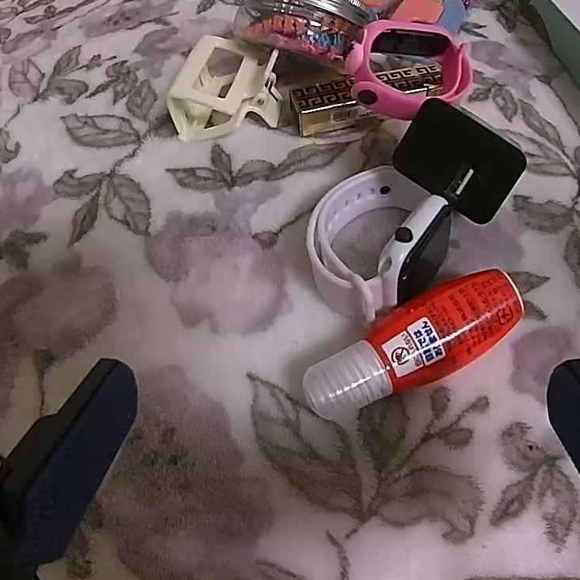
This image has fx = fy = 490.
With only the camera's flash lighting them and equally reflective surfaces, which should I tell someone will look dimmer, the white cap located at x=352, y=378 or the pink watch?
the pink watch
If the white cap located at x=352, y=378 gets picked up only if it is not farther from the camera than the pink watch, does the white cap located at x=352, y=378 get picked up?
yes
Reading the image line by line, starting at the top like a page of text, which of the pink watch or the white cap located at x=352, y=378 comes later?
the white cap
